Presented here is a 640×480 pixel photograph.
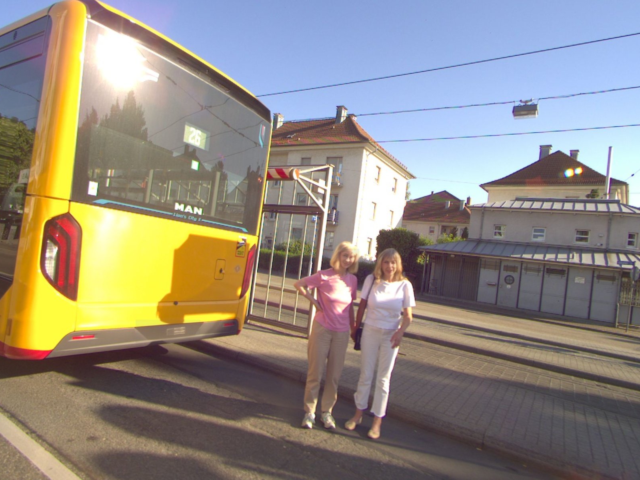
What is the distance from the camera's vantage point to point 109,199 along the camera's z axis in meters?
3.27

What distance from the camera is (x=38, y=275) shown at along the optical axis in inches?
116

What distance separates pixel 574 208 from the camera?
844 inches

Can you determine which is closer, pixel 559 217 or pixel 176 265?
pixel 176 265

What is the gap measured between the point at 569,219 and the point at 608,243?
210 centimetres

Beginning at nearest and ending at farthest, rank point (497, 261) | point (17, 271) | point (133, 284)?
point (17, 271) → point (133, 284) → point (497, 261)

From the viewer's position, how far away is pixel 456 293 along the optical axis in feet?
77.9

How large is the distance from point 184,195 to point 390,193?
3308 cm

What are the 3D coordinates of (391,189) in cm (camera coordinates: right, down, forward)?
(643, -440, 3583)

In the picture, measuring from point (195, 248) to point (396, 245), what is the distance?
71.5ft

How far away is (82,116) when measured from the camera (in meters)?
3.01

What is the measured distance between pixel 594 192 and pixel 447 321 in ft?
79.5

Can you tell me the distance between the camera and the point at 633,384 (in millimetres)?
6564

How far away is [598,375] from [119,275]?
7689 millimetres

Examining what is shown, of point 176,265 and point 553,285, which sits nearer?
point 176,265

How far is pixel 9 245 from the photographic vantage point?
9.90 feet

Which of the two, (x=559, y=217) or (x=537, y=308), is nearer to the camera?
(x=537, y=308)

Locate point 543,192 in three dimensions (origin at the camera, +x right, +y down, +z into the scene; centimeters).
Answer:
(2023, -413, 3602)

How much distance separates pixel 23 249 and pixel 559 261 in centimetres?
2142

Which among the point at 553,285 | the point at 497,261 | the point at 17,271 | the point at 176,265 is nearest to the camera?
the point at 17,271

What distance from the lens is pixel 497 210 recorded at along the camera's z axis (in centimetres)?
2296

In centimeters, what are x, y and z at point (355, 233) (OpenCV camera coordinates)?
(273, -43, 3052)

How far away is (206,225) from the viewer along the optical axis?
404cm
